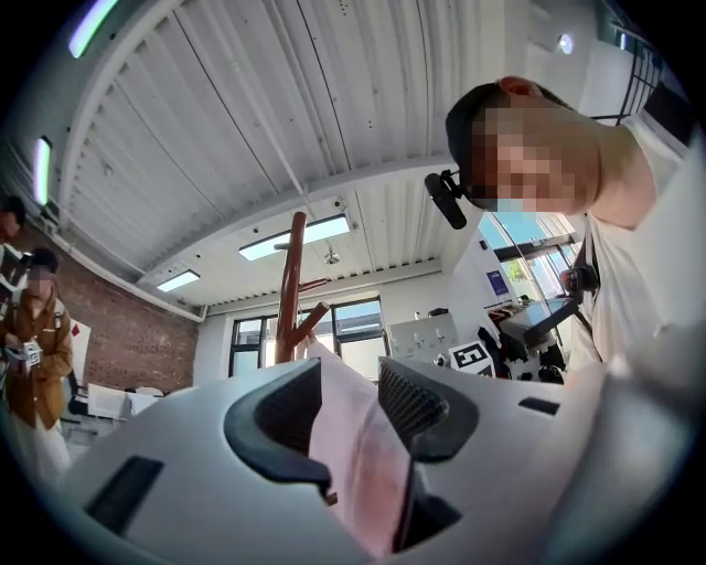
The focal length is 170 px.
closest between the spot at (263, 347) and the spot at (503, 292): The spot at (503, 292)
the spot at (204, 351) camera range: 10ft
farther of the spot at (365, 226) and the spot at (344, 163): The spot at (365, 226)
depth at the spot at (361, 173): 4ft
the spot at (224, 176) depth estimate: 4ft
